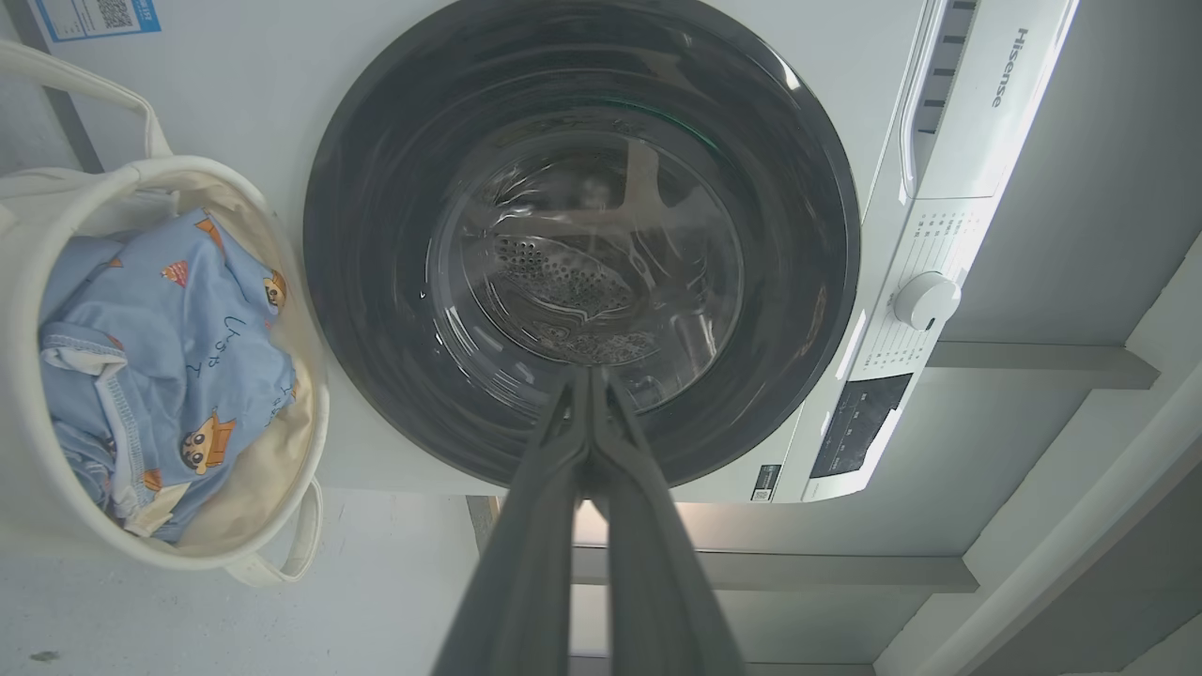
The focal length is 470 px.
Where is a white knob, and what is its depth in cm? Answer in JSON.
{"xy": [927, 300], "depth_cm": 44.5}
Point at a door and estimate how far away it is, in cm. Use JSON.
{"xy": [582, 244], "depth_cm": 47.0}
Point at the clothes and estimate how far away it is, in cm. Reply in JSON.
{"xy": [169, 347], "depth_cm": 33.9}
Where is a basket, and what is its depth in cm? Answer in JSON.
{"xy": [319, 413], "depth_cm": 47.6}
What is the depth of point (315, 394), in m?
0.48
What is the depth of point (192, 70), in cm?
36.7
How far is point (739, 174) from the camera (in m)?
0.40
